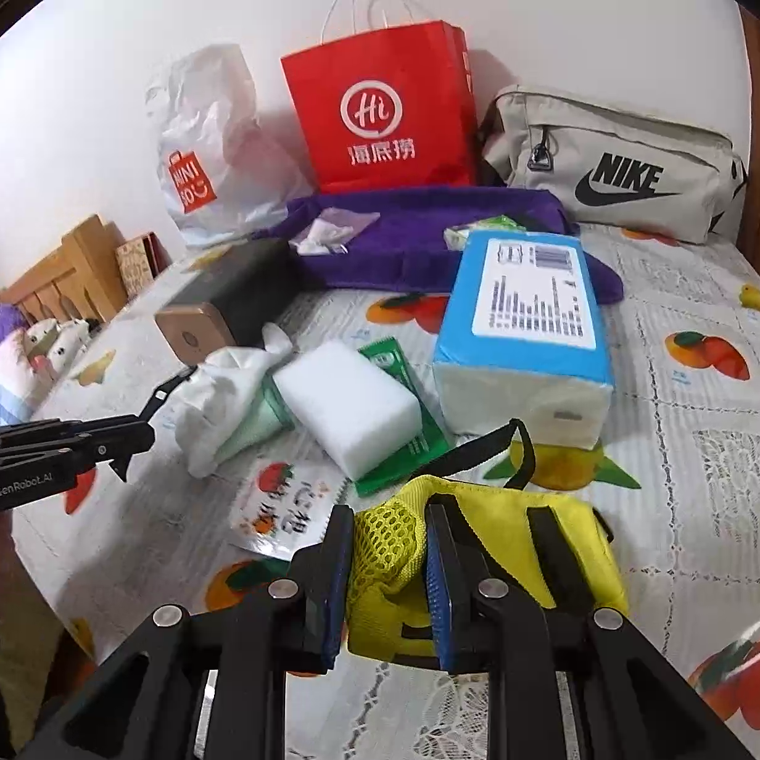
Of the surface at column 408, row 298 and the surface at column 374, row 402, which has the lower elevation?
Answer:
the surface at column 408, row 298
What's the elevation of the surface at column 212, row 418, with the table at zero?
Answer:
~23 mm
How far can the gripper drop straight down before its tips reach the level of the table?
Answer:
~54 mm
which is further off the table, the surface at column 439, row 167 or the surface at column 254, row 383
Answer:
the surface at column 439, row 167
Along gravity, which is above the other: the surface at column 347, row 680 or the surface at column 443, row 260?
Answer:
the surface at column 443, row 260
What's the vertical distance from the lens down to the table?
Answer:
~174 mm
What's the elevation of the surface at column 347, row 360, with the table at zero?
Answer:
~36 mm
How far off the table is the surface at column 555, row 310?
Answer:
~57 mm
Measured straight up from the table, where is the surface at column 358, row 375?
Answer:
~36 mm
